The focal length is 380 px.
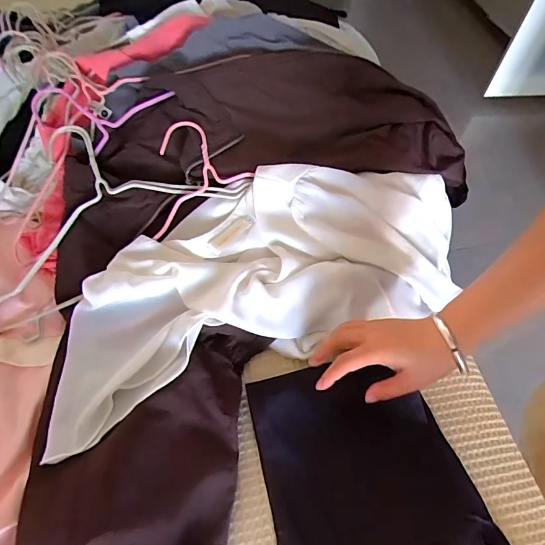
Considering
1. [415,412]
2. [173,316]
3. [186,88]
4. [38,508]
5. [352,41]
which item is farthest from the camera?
[352,41]

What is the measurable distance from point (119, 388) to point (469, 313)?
367 mm

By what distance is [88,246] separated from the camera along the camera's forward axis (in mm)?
487

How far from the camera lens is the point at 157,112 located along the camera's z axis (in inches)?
20.48

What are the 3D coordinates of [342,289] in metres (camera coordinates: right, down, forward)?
(0.083, 0.020, 0.453)

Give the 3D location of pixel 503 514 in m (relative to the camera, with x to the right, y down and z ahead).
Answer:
(0.331, 0.347, 0.547)

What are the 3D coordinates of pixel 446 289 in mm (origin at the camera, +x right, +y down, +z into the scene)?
(222, 22, 489)

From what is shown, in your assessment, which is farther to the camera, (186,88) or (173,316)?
(186,88)

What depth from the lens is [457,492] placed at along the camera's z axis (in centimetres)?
38.3

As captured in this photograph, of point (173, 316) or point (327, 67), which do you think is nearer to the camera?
point (173, 316)

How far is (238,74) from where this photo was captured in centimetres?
53.0

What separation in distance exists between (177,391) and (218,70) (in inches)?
16.73

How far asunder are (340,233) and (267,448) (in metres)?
0.260

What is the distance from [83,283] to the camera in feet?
1.457

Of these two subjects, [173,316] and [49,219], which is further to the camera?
[49,219]

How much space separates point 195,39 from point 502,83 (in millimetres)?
1523

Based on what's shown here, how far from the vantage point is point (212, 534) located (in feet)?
1.174

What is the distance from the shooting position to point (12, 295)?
484 millimetres

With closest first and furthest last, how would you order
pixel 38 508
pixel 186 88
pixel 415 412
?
1. pixel 38 508
2. pixel 415 412
3. pixel 186 88

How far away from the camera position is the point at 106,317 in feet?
1.511

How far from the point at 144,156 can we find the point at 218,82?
142mm

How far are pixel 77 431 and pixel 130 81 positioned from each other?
44.7cm

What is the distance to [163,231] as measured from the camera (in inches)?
18.88
